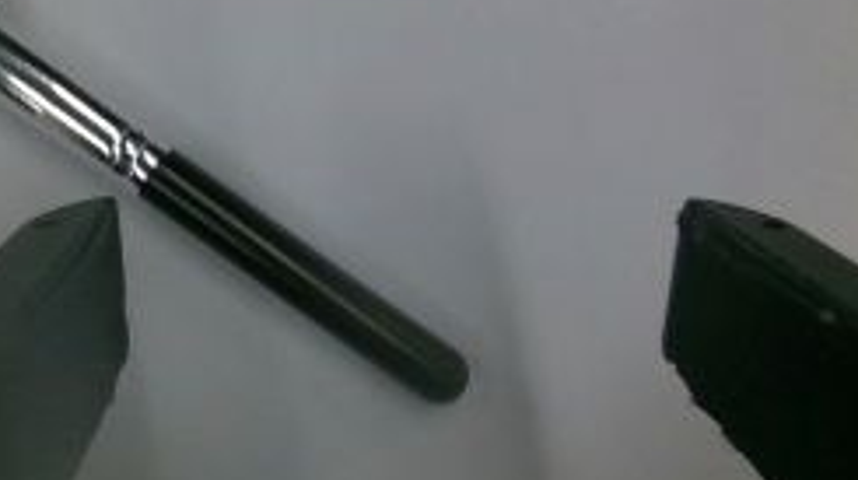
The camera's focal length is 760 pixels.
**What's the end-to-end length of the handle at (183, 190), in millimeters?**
74 mm

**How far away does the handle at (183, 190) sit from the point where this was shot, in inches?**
5.9 in

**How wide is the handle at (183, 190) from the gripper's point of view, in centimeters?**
1.1 cm

